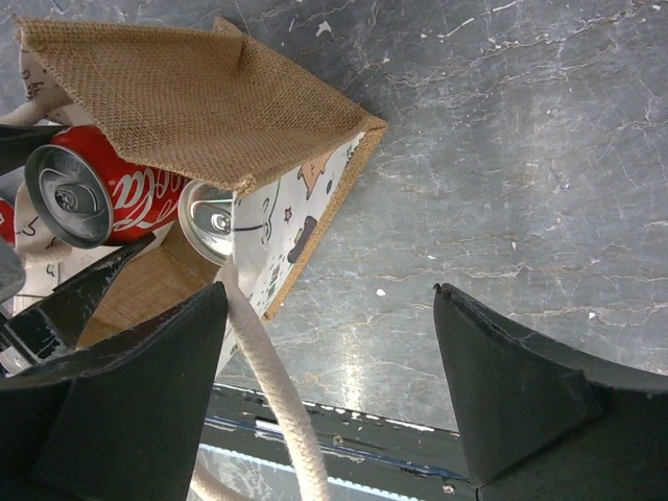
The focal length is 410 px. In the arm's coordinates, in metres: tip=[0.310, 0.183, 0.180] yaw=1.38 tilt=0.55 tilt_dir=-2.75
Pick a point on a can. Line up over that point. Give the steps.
Can: pixel (96, 198)
Spot straight below the gripper: (404, 181)
Offset right in the image ≈ -0.126 m
Offset up in the image ≈ 0.018 m (measured parallel to the ground, though from here the point appears below the landing spot)
Image right, in the arm's axes = (cos(yaw), sin(yaw)) = (cos(1.38), sin(1.38)) = (0.190, 0.982)
Image up, in the arm's axes = (-sin(yaw), cos(yaw)) = (-0.982, 0.190)
Move = offset right × image right + offset up × image up = -0.126 × (0.190, 0.982) + 0.018 × (-0.982, 0.190) = (-0.042, -0.120) m
New position = tip + move = (0.310, 0.183) + (-0.042, -0.120) = (0.268, 0.063) m
Distance to move = √((-0.042)² + (-0.120)²) = 0.127 m
Lined up already (within 0.02 m)? 0.127 ≥ 0.02, so no
